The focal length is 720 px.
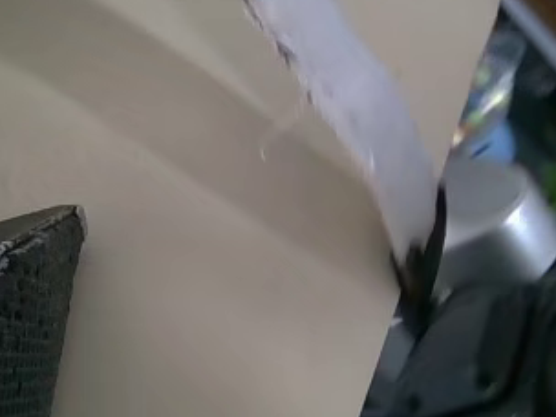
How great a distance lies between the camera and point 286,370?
0.357ft

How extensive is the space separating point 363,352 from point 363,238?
21 mm

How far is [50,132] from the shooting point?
4.14 inches

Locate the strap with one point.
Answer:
(335, 70)

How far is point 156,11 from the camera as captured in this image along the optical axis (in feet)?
0.421

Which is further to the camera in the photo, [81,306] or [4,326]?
[81,306]

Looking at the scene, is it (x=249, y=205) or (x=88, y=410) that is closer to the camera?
(x=88, y=410)

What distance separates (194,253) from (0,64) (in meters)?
0.040

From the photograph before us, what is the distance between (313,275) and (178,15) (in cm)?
5.3

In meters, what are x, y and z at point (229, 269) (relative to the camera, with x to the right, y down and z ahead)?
(-0.007, 0.009, 0.111)

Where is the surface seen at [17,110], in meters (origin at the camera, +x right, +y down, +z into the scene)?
(-0.038, -0.014, 0.104)

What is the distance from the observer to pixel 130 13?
0.408ft

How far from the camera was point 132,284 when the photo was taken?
0.102 meters

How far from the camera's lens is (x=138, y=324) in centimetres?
9.9

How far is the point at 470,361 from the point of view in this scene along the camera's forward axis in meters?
0.291

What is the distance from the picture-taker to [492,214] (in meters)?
0.392
